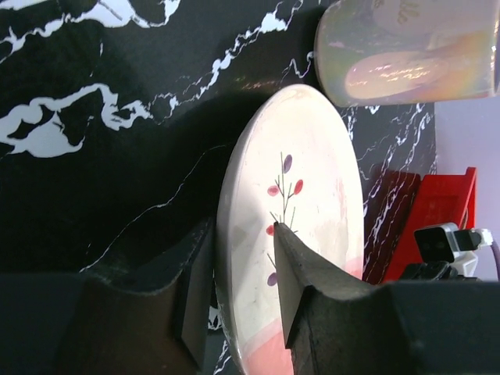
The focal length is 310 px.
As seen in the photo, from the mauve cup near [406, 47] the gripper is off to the left.
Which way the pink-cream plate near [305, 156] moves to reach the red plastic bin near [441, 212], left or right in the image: right.
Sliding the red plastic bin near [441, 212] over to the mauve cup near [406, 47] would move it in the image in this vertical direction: up.
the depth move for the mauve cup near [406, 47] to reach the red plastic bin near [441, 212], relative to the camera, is farther
